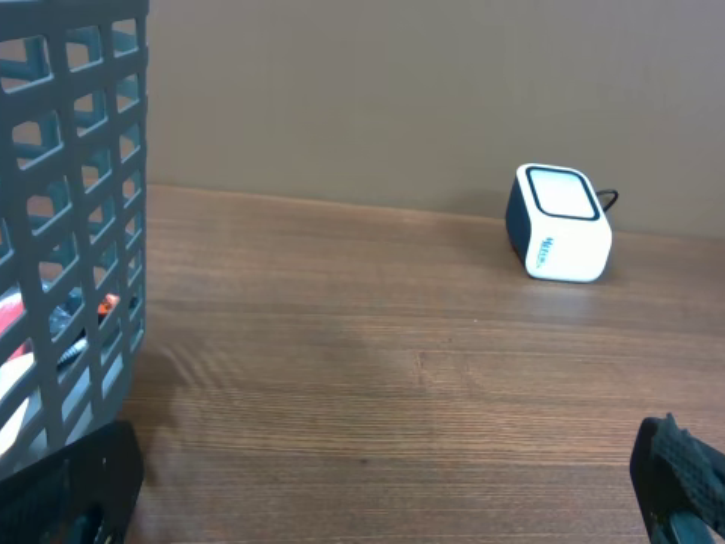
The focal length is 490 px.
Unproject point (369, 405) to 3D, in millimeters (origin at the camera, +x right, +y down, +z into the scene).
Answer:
(5, 91, 334)

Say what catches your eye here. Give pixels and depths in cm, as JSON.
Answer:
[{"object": "scanner", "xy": [562, 225], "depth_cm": 48.6}, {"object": "basket wall", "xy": [11, 257], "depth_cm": 16.1}]

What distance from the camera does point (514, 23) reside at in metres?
0.533

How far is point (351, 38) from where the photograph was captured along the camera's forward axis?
1.777 feet

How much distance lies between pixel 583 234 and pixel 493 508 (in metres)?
0.310

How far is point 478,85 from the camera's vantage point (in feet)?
1.863

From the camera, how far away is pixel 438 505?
10.78 inches

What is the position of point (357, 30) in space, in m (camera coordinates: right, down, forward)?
(-0.005, -0.265, 0.537)

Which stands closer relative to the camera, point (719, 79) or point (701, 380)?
point (701, 380)

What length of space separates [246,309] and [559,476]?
10.45 inches

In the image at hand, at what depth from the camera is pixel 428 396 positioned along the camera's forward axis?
13.64 inches

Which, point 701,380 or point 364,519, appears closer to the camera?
point 364,519

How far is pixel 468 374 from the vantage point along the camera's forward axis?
1.218 feet

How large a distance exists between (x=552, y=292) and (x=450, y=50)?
0.960ft

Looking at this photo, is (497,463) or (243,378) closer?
(497,463)

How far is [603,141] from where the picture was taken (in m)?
0.601

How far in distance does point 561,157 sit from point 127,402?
0.550m

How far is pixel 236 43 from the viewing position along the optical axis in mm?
543
